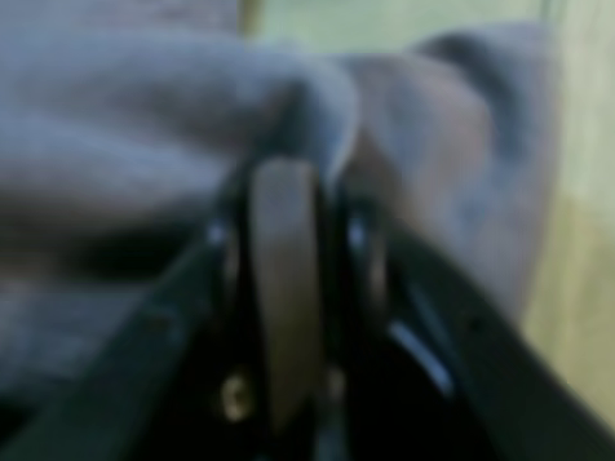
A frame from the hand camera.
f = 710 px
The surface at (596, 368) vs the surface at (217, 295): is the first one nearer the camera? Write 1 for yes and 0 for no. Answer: 0
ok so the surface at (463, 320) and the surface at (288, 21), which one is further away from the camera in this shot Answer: It would be the surface at (288, 21).
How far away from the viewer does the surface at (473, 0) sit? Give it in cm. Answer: About 21.8 centimeters.
